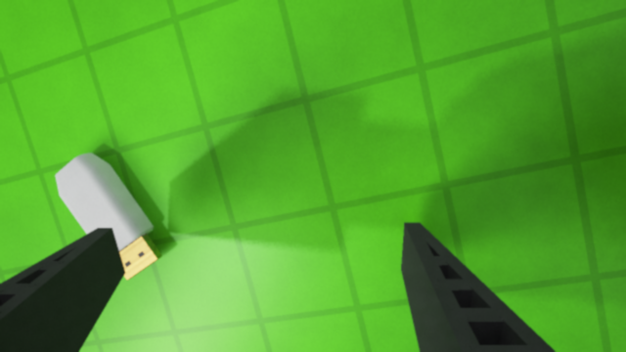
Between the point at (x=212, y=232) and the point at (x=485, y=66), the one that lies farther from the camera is the point at (x=212, y=232).
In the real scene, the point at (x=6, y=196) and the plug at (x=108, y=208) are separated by 0.050 meters, point to point.
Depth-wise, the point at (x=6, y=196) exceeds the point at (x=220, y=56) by 0.025 meters.
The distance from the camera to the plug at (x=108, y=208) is 0.118 meters.
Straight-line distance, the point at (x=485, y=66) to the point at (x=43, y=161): 0.141 meters.
